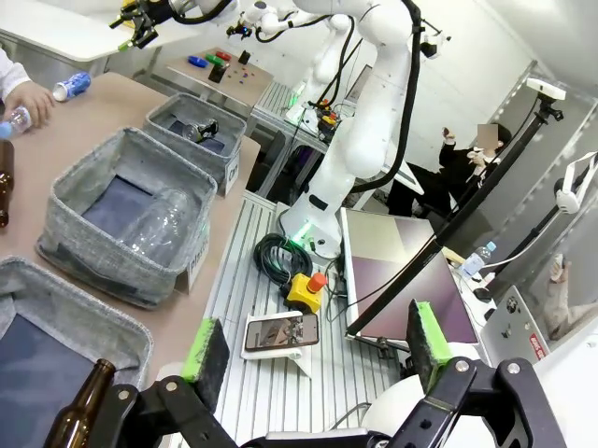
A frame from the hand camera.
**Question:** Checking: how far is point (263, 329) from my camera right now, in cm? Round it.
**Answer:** 66

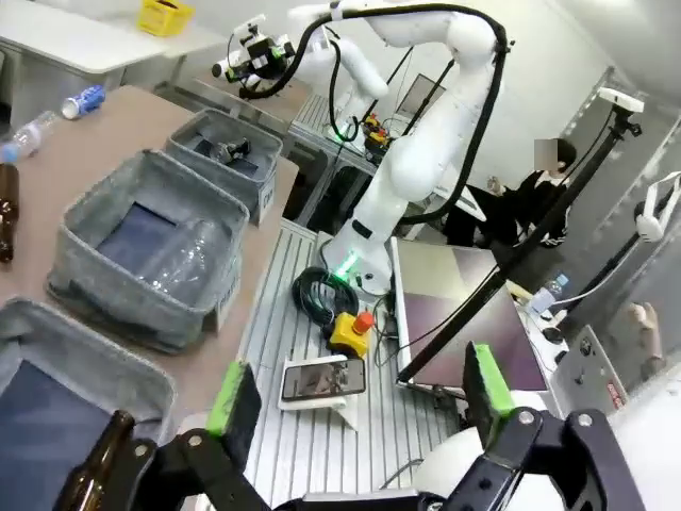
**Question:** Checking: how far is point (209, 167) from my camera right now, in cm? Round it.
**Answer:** 69

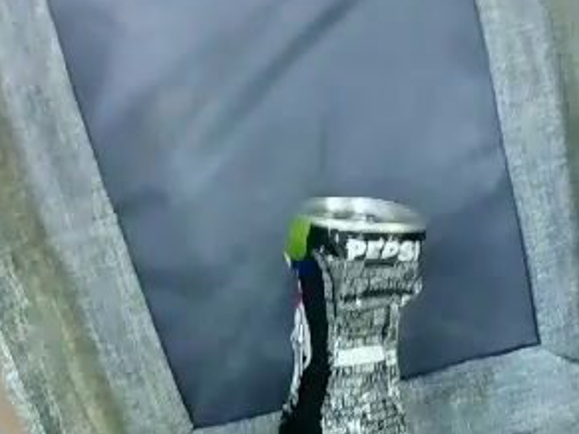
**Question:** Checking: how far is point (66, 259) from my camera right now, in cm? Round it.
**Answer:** 29

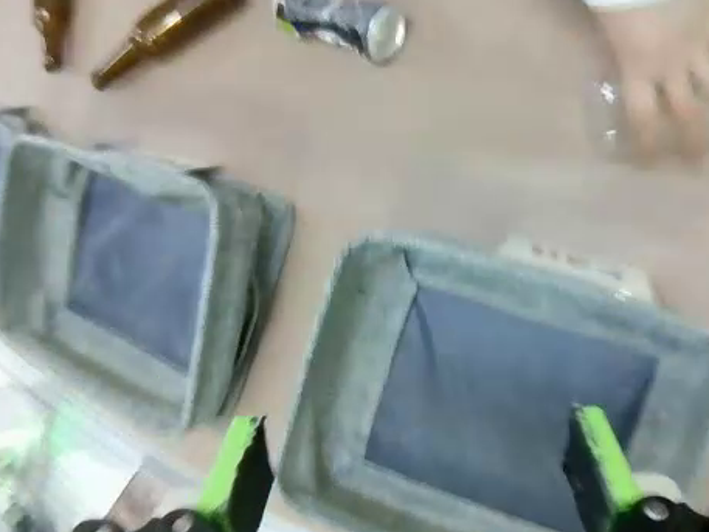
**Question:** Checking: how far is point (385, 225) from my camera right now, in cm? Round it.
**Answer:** 46

